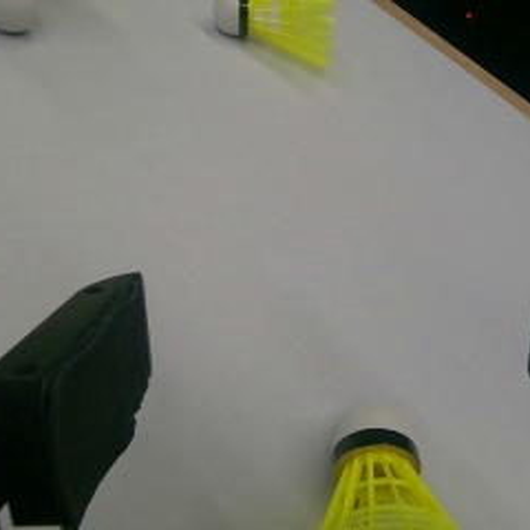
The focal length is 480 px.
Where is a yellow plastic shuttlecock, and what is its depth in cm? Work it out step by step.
Pixel: (272, 27)
Endpoints: (228, 34), (332, 34)
Size in the image = 332 - 228 = 104 px
Real size ≈ 7.1 cm
Depth = focal length · real size / size in the image = 480 · 7.1 / 104 = 32.8 cm
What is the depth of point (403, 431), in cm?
14.7
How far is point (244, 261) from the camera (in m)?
0.202
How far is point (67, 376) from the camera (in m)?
0.062
